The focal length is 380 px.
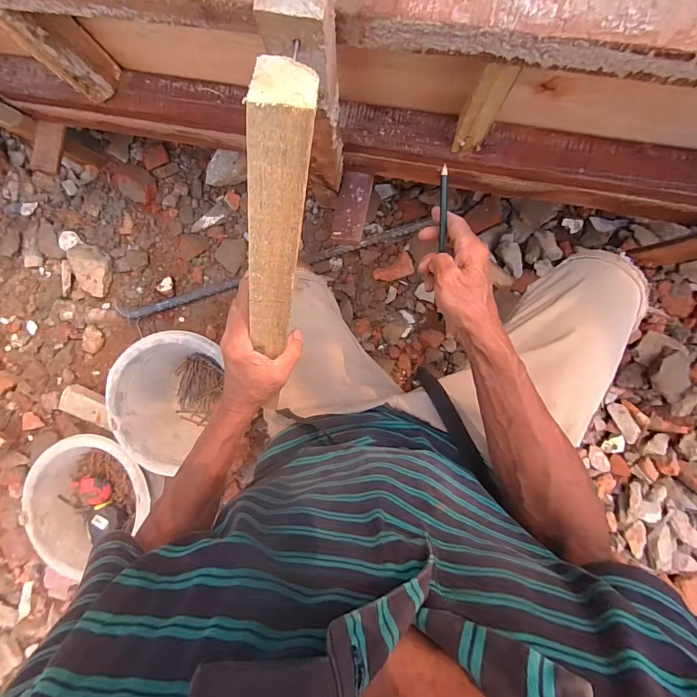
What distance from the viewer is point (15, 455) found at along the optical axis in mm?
856

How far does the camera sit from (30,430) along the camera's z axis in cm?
86.9

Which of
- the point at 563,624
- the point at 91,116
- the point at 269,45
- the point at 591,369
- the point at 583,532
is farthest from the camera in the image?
the point at 91,116

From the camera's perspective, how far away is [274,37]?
297mm

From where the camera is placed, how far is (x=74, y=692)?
159 millimetres

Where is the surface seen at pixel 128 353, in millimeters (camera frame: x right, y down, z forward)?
(-408, 8, 663)

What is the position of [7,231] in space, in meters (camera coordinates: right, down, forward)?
(-0.849, -0.292, 0.851)

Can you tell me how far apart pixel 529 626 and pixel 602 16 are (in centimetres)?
44.3

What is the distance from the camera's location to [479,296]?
378 millimetres

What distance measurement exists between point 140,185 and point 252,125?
0.778 metres

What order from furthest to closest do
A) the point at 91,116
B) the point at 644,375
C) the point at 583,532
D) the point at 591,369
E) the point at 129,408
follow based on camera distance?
1. the point at 644,375
2. the point at 129,408
3. the point at 91,116
4. the point at 591,369
5. the point at 583,532

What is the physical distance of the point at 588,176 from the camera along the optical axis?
534 millimetres

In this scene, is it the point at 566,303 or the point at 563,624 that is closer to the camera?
the point at 563,624

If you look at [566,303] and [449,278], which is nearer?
[449,278]

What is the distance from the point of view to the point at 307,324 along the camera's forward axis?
0.672 meters

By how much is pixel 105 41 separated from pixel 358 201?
429mm

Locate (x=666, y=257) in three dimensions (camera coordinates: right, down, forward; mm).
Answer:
(522, -156, 681)

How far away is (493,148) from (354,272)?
0.367m

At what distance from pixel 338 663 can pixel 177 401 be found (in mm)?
768

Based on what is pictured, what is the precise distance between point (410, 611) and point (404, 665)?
0.022 meters

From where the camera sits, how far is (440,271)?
38.5 centimetres

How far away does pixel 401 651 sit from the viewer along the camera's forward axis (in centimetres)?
18.9

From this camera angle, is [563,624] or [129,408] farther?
[129,408]
